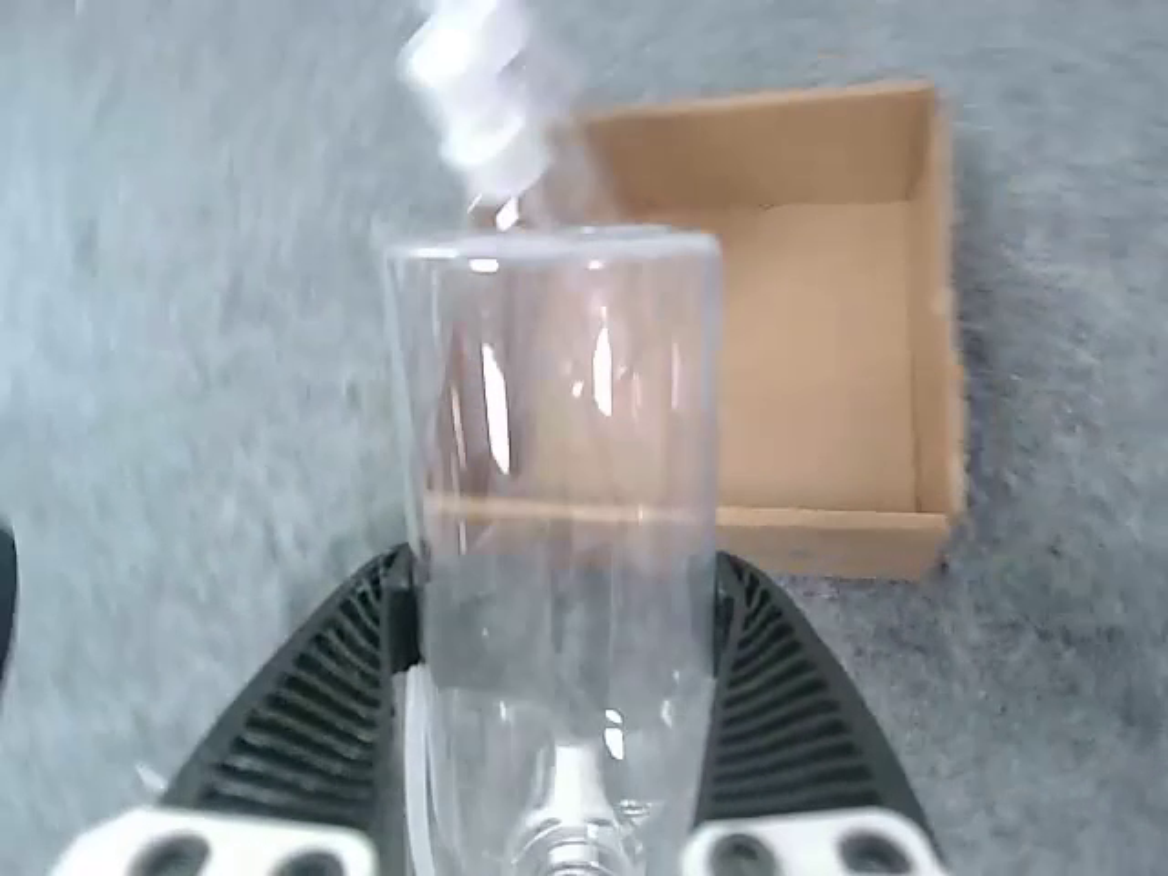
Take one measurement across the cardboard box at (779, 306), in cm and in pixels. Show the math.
True size ≈ 17.0 cm
Opposite edges: (764, 92), (798, 572)
Size in pixels = √((798 - 764)² + (572 - 92)²) = 481 px
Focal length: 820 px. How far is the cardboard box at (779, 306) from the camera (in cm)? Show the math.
Distance = focal length × true size / size in pixels = 820 × 17.0 / 481 = 29.0 cm
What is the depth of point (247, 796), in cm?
8.2
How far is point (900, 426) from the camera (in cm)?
28.7
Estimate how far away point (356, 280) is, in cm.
39.6
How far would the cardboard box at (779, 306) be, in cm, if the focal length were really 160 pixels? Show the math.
Distance = focal length × true size / size in pixels = 160 × 17.0 / 481 = 5.7 cm
